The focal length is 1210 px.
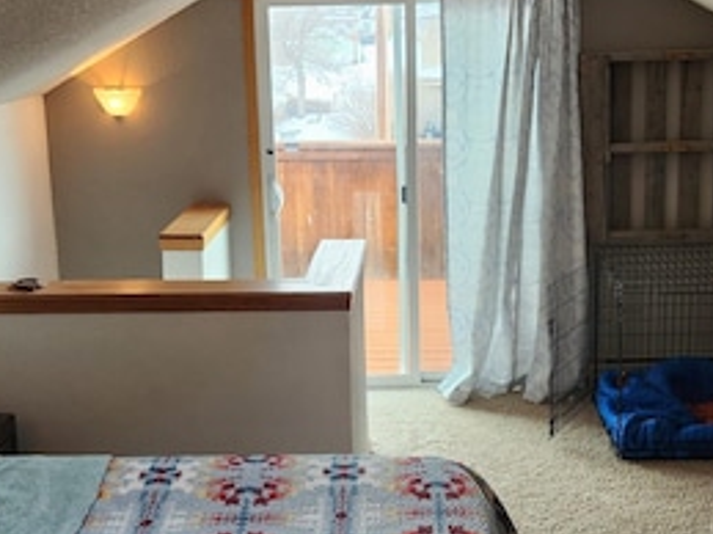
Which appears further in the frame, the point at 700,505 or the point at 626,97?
the point at 626,97

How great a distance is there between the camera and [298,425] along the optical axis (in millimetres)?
4052

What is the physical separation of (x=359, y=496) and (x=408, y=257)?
2.85 m

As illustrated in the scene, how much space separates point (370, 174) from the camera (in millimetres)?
5722

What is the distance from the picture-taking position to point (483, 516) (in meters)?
2.88

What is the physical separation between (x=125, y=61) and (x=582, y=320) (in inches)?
95.3

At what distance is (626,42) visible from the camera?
5.47 meters

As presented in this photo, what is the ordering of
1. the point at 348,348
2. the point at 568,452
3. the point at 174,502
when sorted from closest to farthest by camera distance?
the point at 174,502 → the point at 348,348 → the point at 568,452

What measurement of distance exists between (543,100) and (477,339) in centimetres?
114

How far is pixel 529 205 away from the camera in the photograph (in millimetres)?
5534

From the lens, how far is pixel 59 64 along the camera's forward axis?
178 inches

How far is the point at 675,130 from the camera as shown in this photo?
5553 millimetres

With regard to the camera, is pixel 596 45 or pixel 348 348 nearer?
pixel 348 348

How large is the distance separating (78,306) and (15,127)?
1515 millimetres

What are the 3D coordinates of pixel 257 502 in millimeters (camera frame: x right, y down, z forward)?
(-245, 583, 2986)

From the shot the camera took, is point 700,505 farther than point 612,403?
No

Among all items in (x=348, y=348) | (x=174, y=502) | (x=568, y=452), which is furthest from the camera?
(x=568, y=452)

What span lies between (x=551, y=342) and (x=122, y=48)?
7.83 ft

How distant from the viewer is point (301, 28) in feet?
18.2

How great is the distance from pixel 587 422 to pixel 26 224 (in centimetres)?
262

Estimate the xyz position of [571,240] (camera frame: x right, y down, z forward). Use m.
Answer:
(0.99, -0.12, 5.57)

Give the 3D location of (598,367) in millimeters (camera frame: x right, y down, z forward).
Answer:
(1160, 482, 5790)

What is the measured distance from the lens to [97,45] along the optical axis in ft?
15.0
